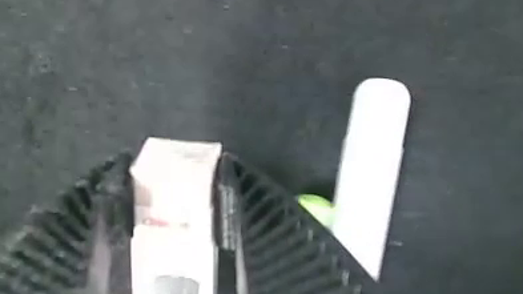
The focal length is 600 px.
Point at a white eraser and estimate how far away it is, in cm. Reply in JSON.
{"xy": [367, 176], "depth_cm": 14.8}
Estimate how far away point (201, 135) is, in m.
0.156
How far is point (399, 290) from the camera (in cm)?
16.3
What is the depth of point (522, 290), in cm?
16.1
